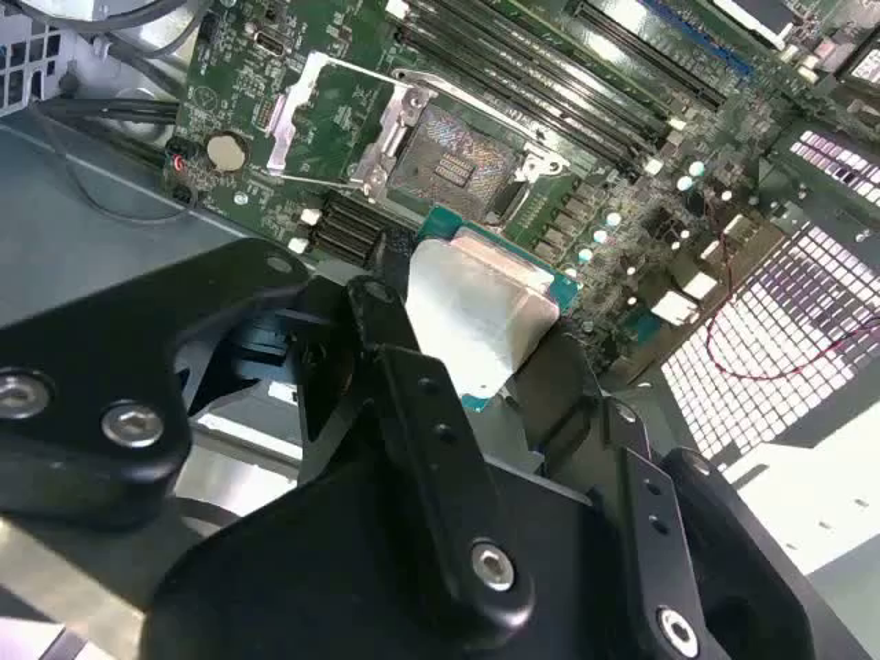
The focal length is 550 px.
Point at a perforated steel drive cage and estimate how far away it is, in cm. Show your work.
Location: (811, 294)
Endpoints: (689, 428), (866, 266)
Apparent size = √((866 - 689)² + (428 - 266)²) = 240 px
True size ≈ 11.0 cm
Distance = focal length · true size / apparent size = 550 · 11.0 / 240 = 25.2 cm
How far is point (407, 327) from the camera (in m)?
0.103
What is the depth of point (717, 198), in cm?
30.2
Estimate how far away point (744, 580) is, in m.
0.093
